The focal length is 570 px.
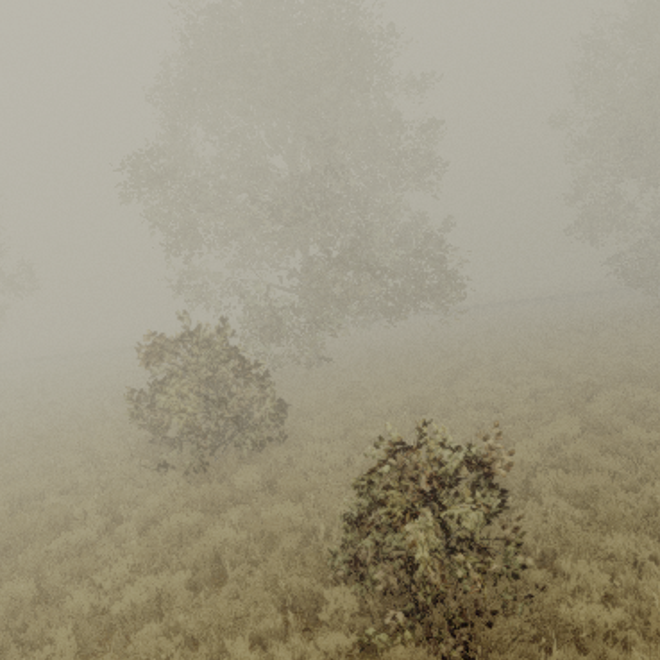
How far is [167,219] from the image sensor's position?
72.7 ft

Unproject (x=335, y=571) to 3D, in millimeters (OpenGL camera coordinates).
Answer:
(6, -2948, -7655)

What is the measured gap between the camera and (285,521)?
29.4 feet

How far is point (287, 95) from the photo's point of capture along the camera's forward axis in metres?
21.1

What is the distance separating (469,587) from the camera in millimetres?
6079

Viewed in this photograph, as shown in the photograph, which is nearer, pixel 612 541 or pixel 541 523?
pixel 612 541

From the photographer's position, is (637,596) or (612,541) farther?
(612,541)

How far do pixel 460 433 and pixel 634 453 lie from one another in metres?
3.34

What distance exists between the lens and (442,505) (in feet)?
21.6

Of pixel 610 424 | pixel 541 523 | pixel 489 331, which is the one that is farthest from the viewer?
pixel 489 331

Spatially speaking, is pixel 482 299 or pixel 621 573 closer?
pixel 621 573

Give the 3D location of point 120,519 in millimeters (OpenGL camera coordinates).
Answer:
(-4062, -3577, -11118)

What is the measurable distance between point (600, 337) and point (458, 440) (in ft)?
49.8

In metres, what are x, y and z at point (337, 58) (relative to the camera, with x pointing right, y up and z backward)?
(0.24, 10.19, -20.44)

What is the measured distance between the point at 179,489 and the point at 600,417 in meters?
9.24

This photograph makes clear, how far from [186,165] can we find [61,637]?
67.2 feet

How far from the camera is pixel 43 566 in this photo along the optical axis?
8745mm

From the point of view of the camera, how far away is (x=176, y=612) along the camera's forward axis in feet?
23.7

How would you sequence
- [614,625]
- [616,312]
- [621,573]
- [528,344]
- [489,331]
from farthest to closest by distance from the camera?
[616,312] → [489,331] → [528,344] → [621,573] → [614,625]

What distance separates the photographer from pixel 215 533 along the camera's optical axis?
8953 mm

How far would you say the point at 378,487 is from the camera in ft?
21.4
